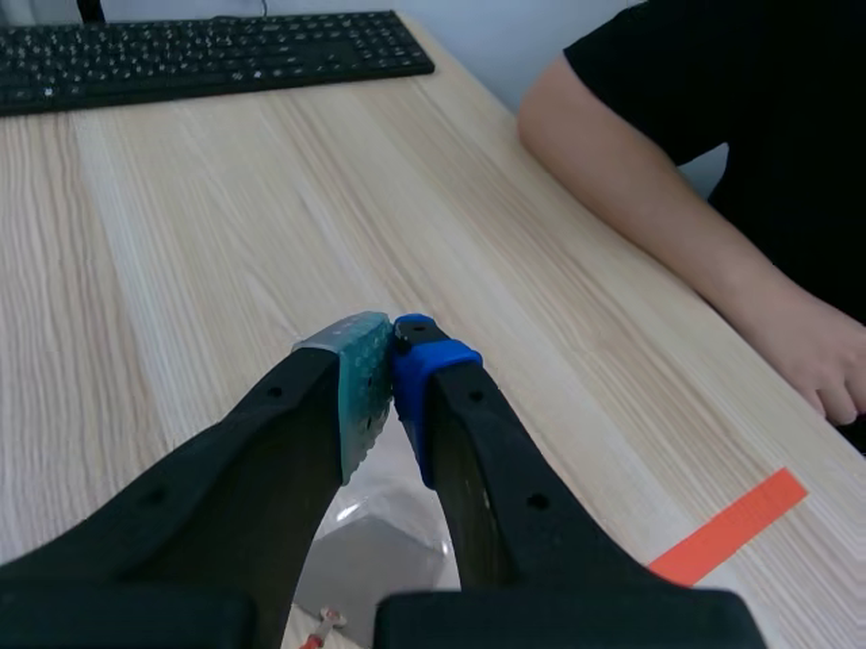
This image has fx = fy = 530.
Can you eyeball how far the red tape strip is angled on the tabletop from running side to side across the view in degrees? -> 29
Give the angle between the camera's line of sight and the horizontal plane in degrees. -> 51
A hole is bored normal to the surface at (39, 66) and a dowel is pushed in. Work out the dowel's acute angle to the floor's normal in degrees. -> 0
